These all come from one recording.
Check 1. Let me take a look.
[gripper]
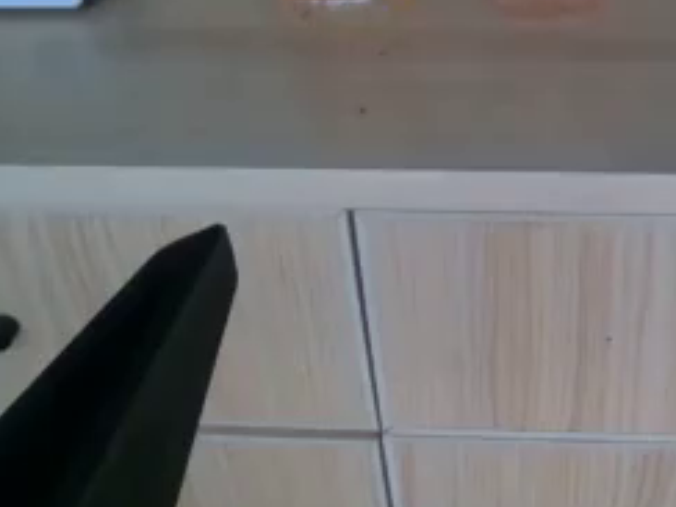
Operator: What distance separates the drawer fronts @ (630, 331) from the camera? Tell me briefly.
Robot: Depth: 37.8 cm.
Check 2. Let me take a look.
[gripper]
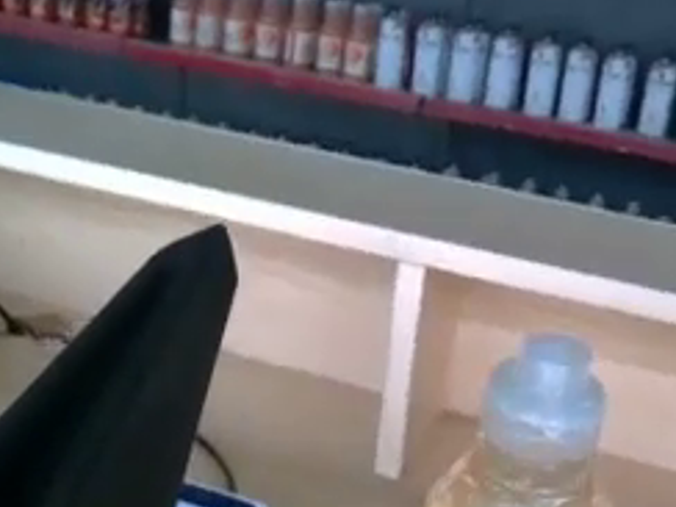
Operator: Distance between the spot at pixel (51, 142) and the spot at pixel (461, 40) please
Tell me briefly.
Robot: Around 153.4 cm.
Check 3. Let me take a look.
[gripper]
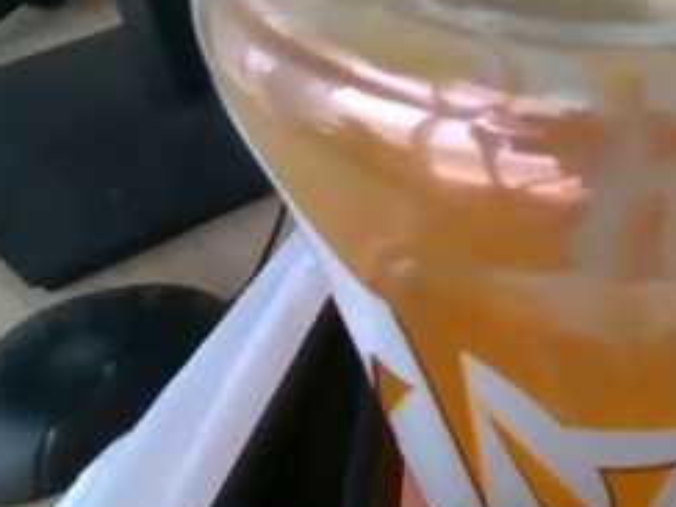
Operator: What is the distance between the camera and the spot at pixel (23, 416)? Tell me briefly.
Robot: Looks like 25.8 cm.
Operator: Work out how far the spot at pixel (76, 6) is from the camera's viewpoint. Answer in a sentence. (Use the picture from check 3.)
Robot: The spot at pixel (76, 6) sits about 61.5 cm away.
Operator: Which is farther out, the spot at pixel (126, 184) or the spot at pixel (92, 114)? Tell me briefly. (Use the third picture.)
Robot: Looks like the spot at pixel (92, 114).
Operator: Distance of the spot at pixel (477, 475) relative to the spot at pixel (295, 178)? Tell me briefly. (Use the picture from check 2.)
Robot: About 38.6 cm, straight-line.
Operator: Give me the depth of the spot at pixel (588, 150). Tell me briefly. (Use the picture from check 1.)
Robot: 35.0 cm or so.
